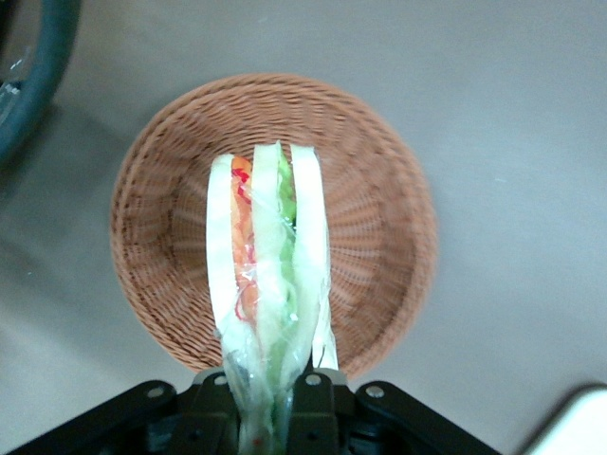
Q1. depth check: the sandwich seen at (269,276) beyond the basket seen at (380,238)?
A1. no

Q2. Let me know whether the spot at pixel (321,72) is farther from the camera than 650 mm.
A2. no

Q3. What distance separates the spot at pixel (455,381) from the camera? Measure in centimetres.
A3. 39.3 cm

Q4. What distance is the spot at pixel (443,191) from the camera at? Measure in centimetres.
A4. 35.3 cm

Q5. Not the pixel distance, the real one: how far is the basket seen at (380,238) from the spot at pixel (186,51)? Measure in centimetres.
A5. 25.9 cm

